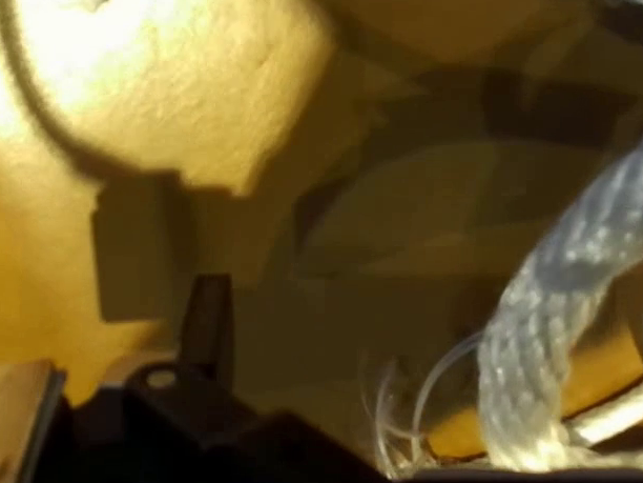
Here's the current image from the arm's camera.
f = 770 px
Point column 291, row 101 appears at a camera distance of 163 millimeters.
Point column 488, row 210 appears at a camera distance of 169 millimeters.
Point column 379, row 347 appears at a camera distance of 187 millimeters.
Point column 546, row 457 appears at a camera distance of 176 millimeters.
Point column 298, row 139 appears at a camera distance of 166 millimeters.
Point column 442, row 444 appears at a camera distance of 197 millimeters.
